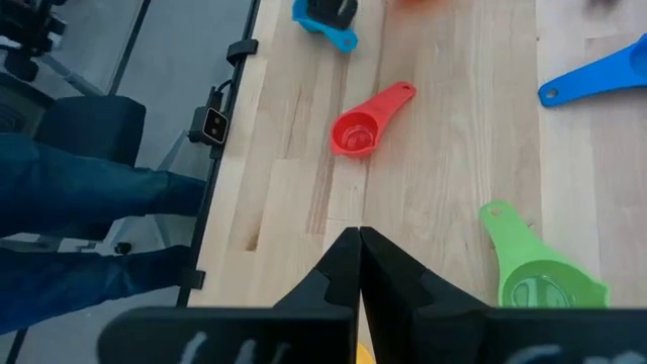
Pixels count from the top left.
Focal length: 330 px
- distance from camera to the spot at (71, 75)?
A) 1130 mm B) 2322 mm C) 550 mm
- A
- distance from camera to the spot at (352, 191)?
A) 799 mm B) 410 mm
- B
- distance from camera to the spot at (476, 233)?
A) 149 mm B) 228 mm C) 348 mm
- C
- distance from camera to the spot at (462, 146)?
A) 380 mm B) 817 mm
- A
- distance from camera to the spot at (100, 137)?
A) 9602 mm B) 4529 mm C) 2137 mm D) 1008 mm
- D
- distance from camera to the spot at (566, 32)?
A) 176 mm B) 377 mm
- B
